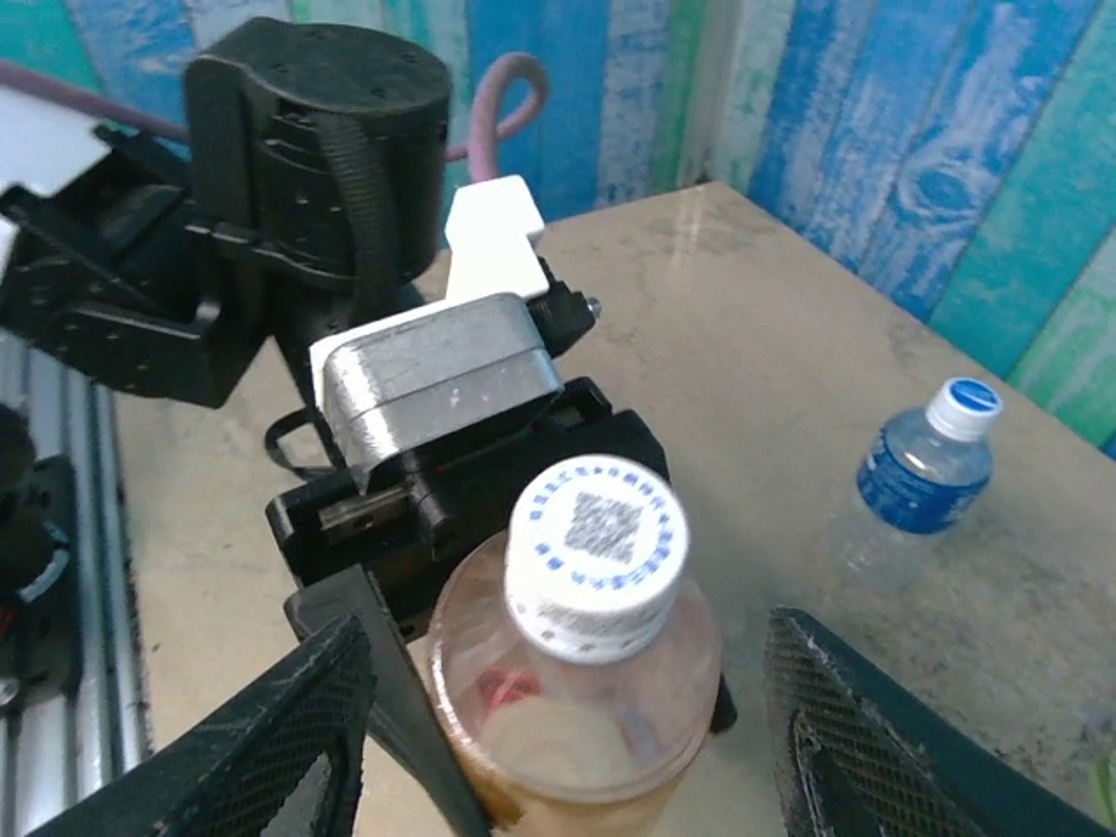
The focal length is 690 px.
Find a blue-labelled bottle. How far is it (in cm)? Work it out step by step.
Position in the image: (925, 471)
Edges: (873, 446), (961, 515)
Span in the image = √((961 − 873)² + (515 − 446)²) = 112 px
Actual span ≈ 6.1 cm
Distance = focal length × actual span ÷ span in the image = 690 × 6.1 ÷ 112 = 37.6 cm
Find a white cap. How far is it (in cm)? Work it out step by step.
Position in the image: (598, 532)
Edges: (584, 664), (608, 456)
Span in the image = √((608 − 584)² + (664 − 456)²) = 209 px
Actual span ≈ 3.6 cm
Distance = focal length × actual span ÷ span in the image = 690 × 3.6 ÷ 209 = 11.9 cm
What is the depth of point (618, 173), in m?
0.869
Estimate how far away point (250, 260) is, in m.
0.204
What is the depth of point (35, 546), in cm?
42.8
